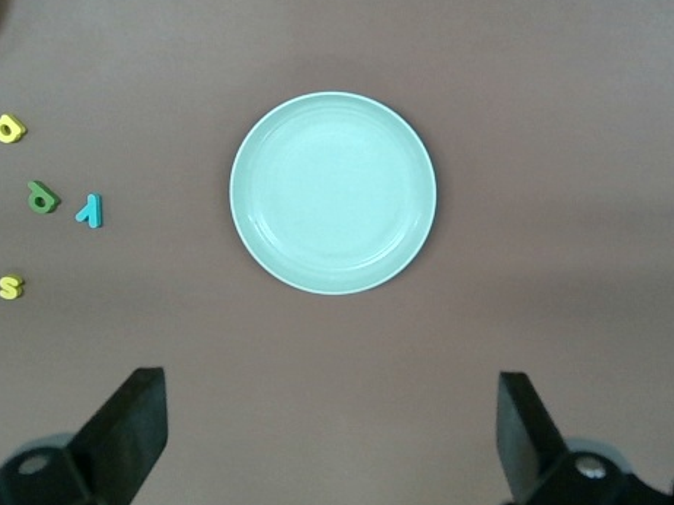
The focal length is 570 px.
breadth of the blue plate (inches): 7.8
